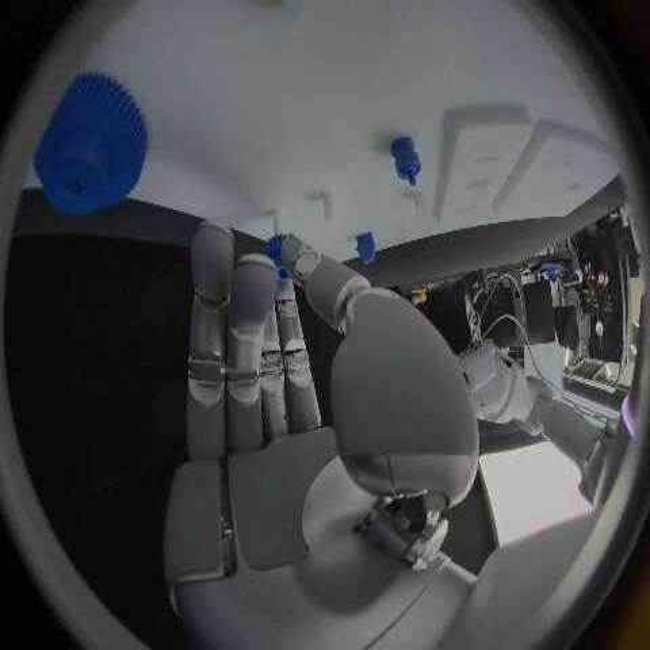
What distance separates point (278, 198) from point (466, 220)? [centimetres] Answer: 20.2
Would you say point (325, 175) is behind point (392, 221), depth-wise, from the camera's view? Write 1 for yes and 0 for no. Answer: 0
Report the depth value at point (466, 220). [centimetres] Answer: 15.5
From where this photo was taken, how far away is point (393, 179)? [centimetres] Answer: 10.8
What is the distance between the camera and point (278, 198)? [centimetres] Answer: 11.6
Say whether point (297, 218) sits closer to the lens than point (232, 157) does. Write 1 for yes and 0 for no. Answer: 0
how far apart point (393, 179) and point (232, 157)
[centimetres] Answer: 10.4
